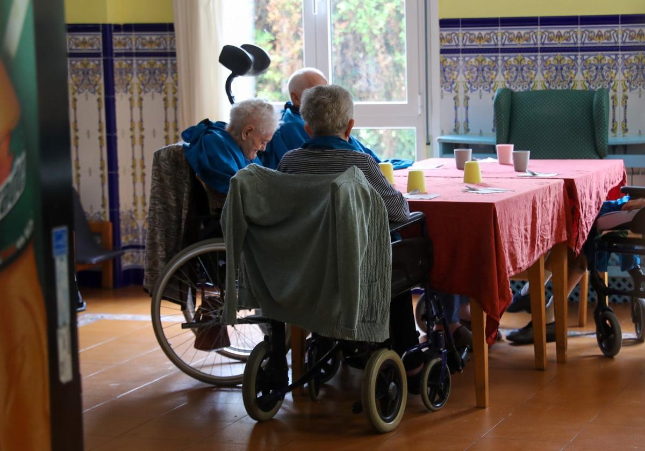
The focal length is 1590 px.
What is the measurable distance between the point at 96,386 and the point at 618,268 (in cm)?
354

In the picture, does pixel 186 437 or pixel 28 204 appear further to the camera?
pixel 186 437

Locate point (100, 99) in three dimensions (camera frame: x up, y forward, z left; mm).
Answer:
(808, 10127, 1419)

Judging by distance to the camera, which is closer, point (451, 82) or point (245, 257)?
point (245, 257)

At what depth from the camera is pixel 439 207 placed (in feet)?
17.3

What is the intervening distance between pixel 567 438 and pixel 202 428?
1.21 meters

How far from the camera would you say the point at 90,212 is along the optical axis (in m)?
10.3

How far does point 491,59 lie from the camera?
30.8 ft

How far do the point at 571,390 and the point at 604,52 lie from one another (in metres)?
3.74

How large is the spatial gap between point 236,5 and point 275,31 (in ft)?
1.05

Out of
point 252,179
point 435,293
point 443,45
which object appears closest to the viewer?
point 252,179

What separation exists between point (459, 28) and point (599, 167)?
7.59ft

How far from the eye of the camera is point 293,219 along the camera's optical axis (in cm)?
479

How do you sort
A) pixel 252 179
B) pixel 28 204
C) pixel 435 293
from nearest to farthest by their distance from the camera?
pixel 28 204 → pixel 252 179 → pixel 435 293

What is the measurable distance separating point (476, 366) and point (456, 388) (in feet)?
1.68

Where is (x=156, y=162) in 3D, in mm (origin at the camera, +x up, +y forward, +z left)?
(239, 5997, 629)

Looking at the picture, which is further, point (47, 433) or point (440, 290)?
point (440, 290)

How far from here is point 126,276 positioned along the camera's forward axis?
10.4 metres

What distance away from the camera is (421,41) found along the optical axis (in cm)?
961

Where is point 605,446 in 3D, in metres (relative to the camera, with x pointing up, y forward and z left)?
(-0.66, 4.73, -0.84)

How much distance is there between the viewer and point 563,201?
6355 mm

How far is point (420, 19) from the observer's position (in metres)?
9.55

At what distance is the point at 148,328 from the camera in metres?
8.10
